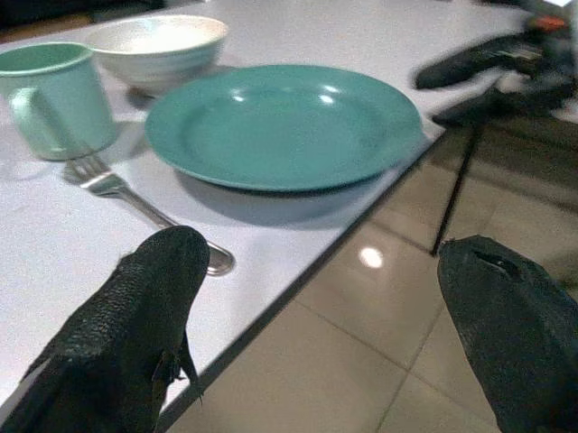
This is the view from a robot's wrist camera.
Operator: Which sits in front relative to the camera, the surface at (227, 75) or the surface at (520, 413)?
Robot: the surface at (520, 413)
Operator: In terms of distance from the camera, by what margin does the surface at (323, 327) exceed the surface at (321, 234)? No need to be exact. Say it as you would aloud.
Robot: sixty-seven centimetres
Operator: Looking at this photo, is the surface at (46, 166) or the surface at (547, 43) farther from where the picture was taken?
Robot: the surface at (46, 166)
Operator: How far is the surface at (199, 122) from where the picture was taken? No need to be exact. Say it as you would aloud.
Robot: thirty-four centimetres
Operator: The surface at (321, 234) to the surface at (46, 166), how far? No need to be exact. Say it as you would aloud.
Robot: twenty-four centimetres
